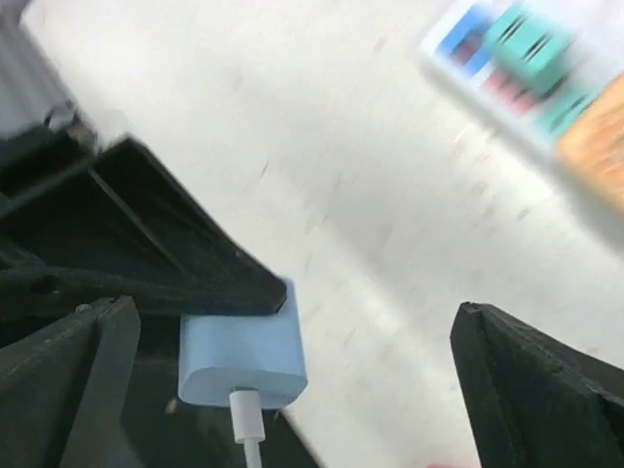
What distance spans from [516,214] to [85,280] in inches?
11.52

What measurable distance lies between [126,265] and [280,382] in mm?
64

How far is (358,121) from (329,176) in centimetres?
4.7

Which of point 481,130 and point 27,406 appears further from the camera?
point 481,130

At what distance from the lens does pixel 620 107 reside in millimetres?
284

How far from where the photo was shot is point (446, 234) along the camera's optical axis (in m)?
0.404

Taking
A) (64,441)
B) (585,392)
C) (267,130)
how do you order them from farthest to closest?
(267,130)
(64,441)
(585,392)

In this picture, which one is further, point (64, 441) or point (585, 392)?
point (64, 441)

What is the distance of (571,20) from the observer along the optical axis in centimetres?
35.7

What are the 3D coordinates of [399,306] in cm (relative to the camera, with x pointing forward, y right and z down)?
(41.2, 6.1, 5.1)

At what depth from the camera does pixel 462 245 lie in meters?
0.398

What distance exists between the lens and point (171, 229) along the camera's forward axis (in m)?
0.208

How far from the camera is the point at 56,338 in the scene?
0.108 metres

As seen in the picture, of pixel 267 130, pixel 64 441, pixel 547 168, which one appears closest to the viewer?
pixel 64 441

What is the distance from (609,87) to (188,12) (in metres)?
0.378

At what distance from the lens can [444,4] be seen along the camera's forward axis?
1.395 feet

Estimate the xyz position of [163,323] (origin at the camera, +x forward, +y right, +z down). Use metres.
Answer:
(0.210, -0.054, 0.032)

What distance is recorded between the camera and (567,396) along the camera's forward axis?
8.8 centimetres

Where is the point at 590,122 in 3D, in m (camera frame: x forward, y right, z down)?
(0.290, 0.137, -0.055)

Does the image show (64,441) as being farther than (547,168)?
No

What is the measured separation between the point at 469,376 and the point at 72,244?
5.02 inches

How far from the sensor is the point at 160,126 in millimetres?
531
